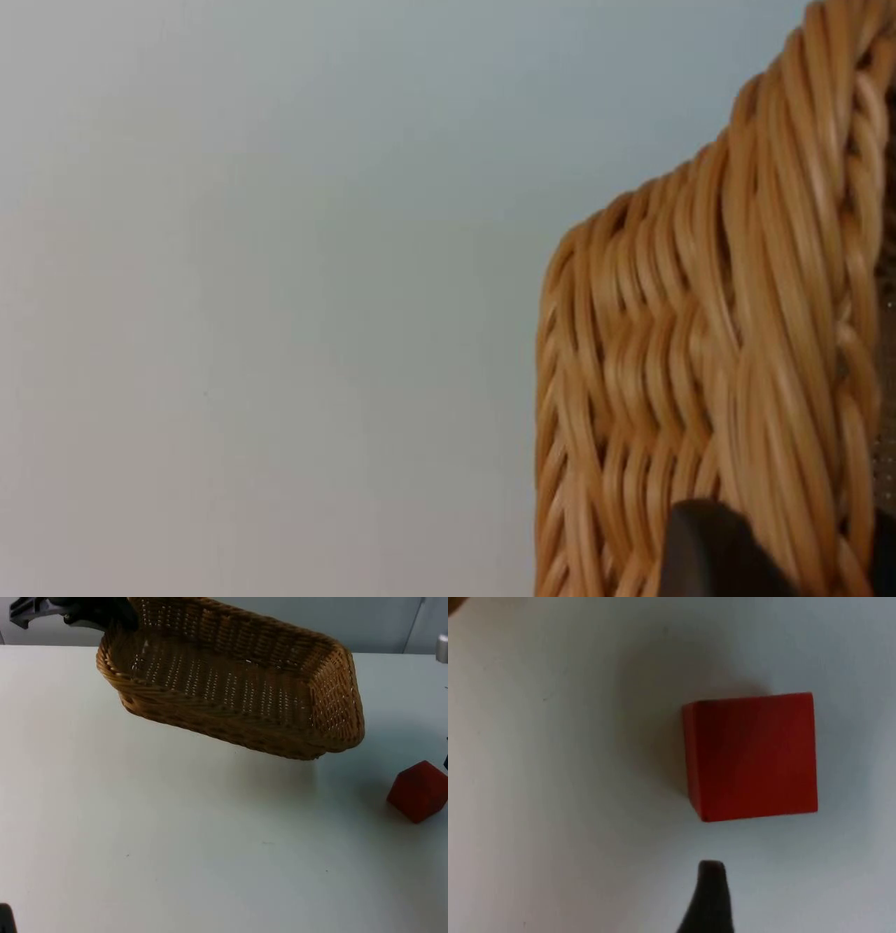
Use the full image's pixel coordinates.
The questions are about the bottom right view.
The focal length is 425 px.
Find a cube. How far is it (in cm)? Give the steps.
Location: (752, 758)
Edge pixels: (746, 697), (756, 817)
Apparent size = sqrt((756 - 746)**2 + (817 - 697)**2) = 120 px
Actual size ~ 5.0 cm
Depth = focal length * actual size / apparent size = 425 * 5.0 / 120 = 17.7 cm
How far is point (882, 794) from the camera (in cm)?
23.3
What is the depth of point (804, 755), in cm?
17.7
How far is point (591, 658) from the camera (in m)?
0.22
